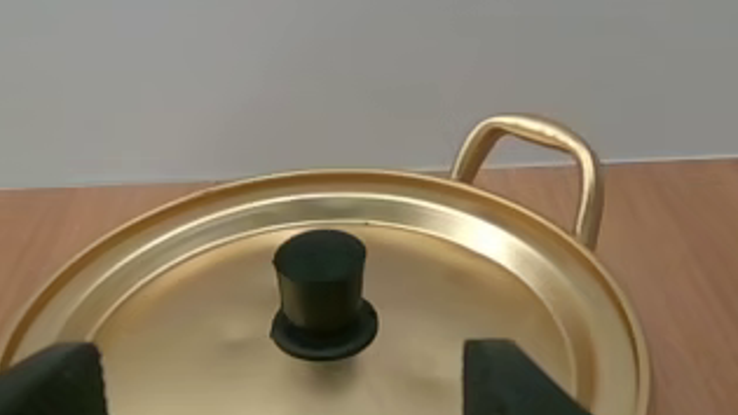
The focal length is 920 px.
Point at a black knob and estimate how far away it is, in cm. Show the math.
Pixel: (326, 320)
Edge pixels: (324, 230), (324, 359)
Size in the image = 359 − 230 = 129 px
Real size ≈ 3.2 cm
Depth = focal length × real size ÷ size in the image = 920 × 3.2 ÷ 129 = 22.8 cm
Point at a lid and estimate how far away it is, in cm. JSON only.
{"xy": [279, 324], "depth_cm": 23.1}
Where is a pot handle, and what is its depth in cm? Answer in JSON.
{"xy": [530, 127], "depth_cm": 28.8}
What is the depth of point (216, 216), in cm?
28.8
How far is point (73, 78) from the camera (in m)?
0.417
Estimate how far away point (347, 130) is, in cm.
43.6
